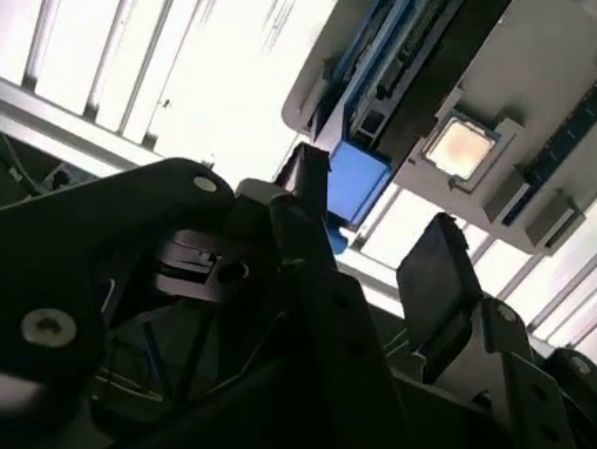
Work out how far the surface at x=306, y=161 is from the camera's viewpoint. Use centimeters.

Approximately 14.3 centimeters

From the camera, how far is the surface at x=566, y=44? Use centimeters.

Approximately 30.6 centimeters

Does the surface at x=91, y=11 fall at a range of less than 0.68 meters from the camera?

Yes

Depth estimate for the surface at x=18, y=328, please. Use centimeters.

Approximately 6.7 centimeters

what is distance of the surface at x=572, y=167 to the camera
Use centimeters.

Approximately 34.3 centimeters

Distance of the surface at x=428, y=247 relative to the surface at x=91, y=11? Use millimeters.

Approximately 273 millimeters

